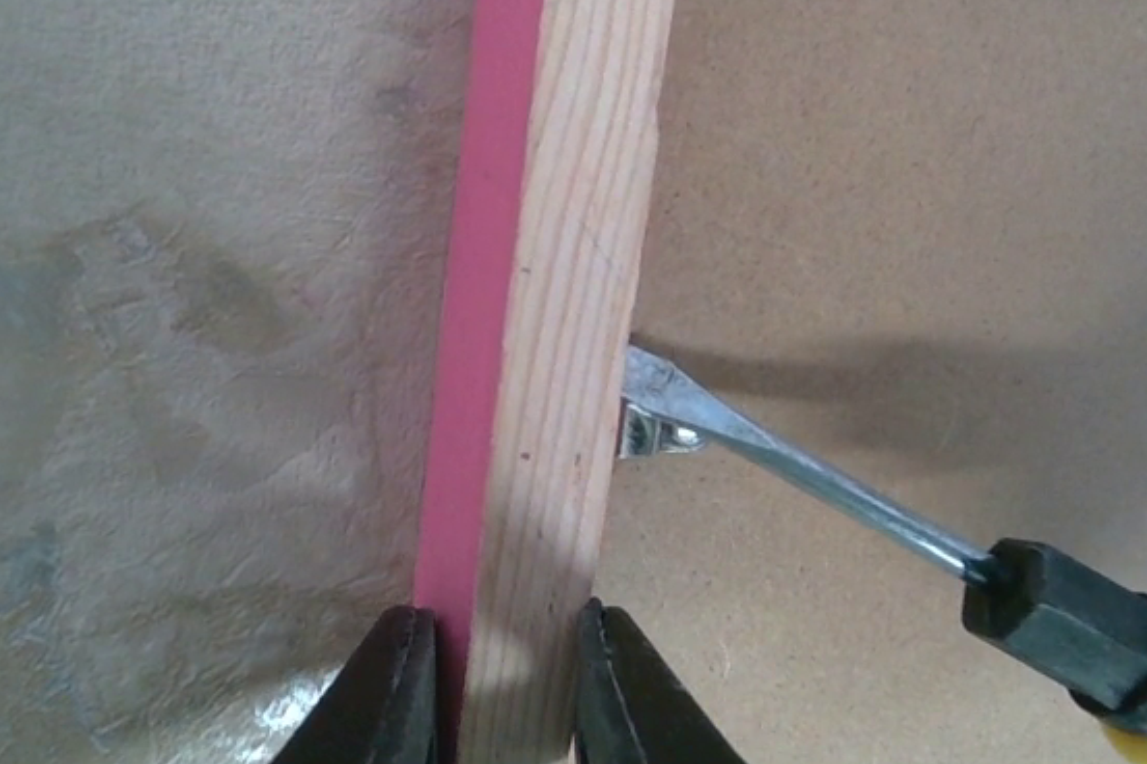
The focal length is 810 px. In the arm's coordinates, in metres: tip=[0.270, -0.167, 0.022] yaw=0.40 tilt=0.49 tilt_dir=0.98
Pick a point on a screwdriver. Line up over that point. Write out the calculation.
Screwdriver: at (1071, 623)
Going straight down, the gripper lands at: (507, 653)
Error right in the image ≈ 0.045 m
Error up in the image ≈ 0.011 m
Image right, in the arm's axes = (cos(yaw), sin(yaw)) = (cos(0.40), sin(0.40)) = (0.921, 0.389)
Image up, in the arm's axes = (-sin(yaw), cos(yaw)) = (-0.389, 0.921)
Move = error right * image right + error up * image up = 0.045 * (0.921, 0.389) + 0.011 * (-0.389, 0.921) = (0.037, 0.028) m
New position = tip + move = (0.270, -0.167) + (0.037, 0.028) = (0.307, -0.139) m
Length of the move = sqrt(0.037^2 + 0.028^2) = 0.046 m
Lined up before the move (within 0.02 m)? 0.046 >= 0.02, so no
